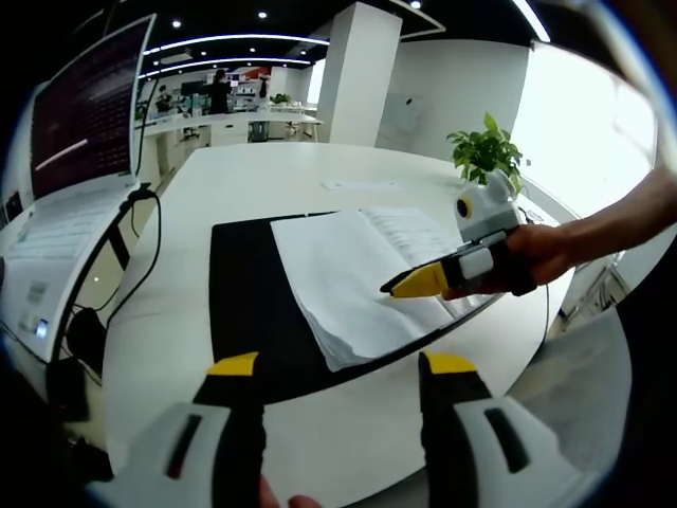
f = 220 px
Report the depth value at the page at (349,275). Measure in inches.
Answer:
Close to 12.5 inches.
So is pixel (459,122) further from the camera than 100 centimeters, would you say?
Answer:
yep
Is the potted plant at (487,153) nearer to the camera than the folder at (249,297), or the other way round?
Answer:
I'd say the folder.
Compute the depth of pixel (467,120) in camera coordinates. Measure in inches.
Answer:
I'd say 81.7 inches.
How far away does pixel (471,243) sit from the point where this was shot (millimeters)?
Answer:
About 231 millimeters from the camera.
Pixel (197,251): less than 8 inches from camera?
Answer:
nope
